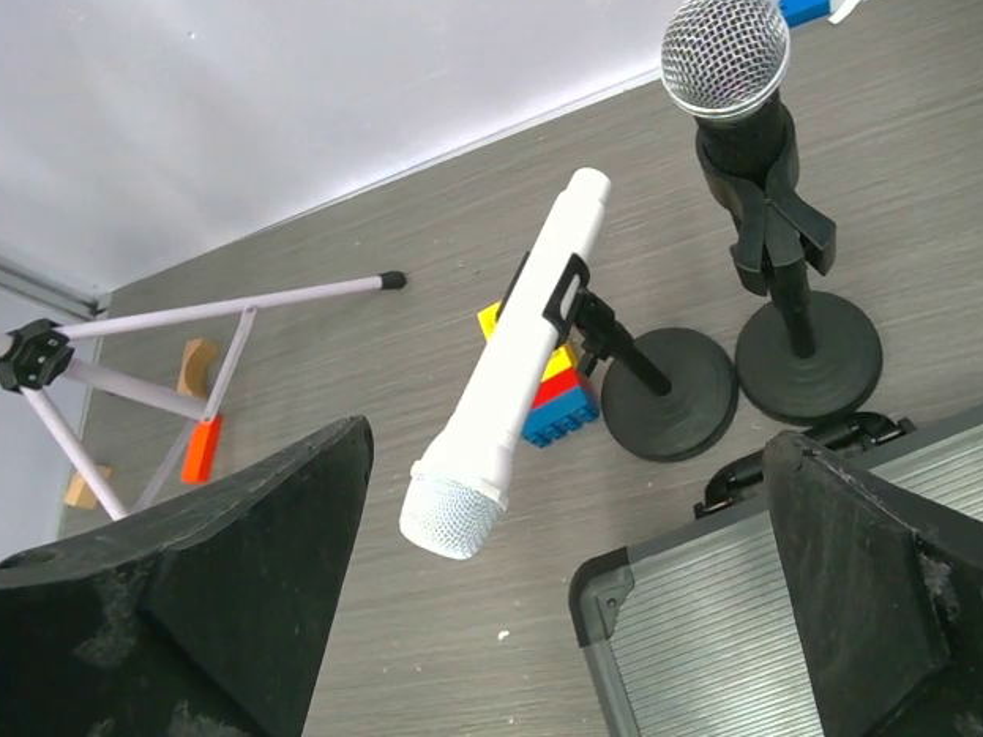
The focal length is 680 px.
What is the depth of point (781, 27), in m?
0.262
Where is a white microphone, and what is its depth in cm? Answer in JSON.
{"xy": [453, 504], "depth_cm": 29.9}
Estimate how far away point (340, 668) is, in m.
0.602
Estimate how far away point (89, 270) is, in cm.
92.0
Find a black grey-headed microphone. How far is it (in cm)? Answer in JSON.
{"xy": [728, 35], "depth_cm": 26.3}
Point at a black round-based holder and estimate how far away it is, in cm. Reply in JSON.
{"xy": [807, 349], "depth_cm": 50.8}
